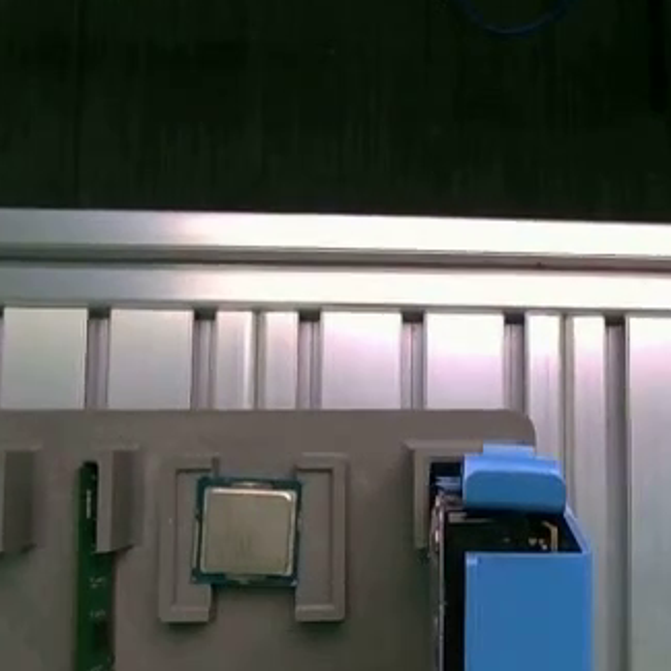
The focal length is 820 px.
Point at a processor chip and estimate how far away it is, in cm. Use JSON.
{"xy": [246, 515], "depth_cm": 28.5}
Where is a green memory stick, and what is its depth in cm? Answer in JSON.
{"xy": [93, 587], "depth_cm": 27.5}
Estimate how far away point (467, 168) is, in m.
1.14
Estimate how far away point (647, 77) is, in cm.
117.8
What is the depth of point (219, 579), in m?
0.29
